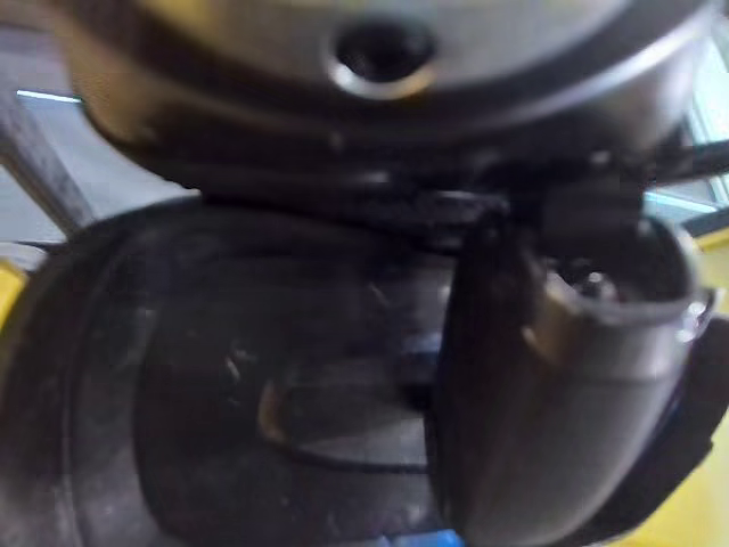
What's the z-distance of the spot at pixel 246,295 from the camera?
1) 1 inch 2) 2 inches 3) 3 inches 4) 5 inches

3)

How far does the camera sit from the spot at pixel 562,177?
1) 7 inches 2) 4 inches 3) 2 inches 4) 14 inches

3)

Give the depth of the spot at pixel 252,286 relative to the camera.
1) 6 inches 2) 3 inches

2)

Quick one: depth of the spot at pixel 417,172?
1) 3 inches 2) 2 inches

2)

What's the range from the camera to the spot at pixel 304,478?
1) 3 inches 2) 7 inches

1)

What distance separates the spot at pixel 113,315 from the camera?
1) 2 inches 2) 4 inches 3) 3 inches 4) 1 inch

3)

